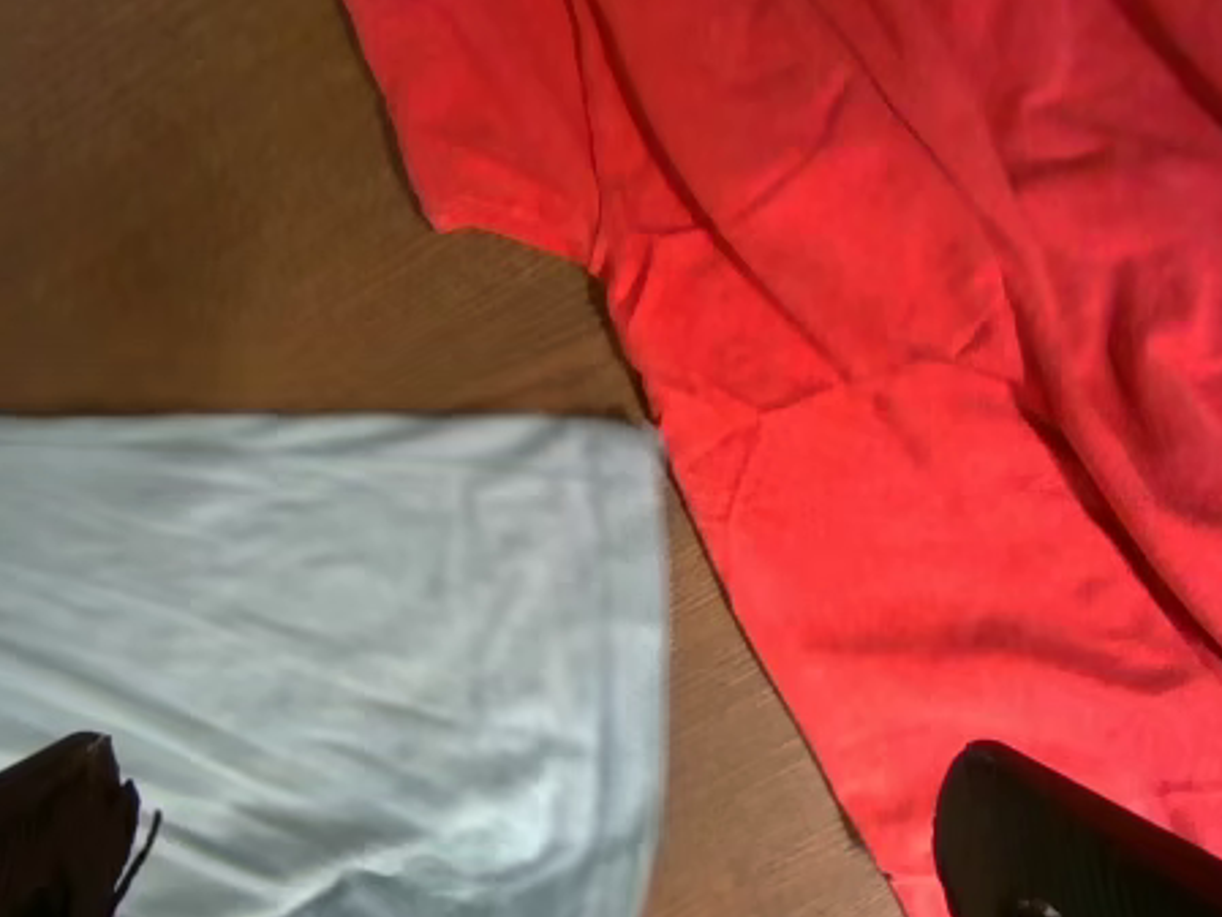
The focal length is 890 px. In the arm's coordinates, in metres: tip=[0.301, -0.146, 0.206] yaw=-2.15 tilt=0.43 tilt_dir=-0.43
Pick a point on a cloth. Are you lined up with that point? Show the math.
Cloth: pixel (336, 602)
Going straight down, the gripper lands at: (574, 558)
Gap right in the image ≈ -0.084 m
Gap up in the image ≈ -0.017 m
Image right, in the arm's axes = (cos(yaw), sin(yaw)) = (cos(-2.15), sin(-2.15)) = (-0.547, -0.837)
Image up, in the arm's axes = (-sin(yaw), cos(yaw)) = (0.837, -0.547)
Move = gap right × image right + gap up × image up = -0.084 × (-0.547, -0.837) + (-0.017) × (0.837, -0.547) = (0.032, 0.080) m
New position = tip + move = (0.301, -0.146) + (0.032, 0.080) = (0.333, -0.066) m
Distance to move = √(0.032² + 0.080²) = 0.086 m
Lined up (within 0.02 m)? 0.086 ≥ 0.02, so no
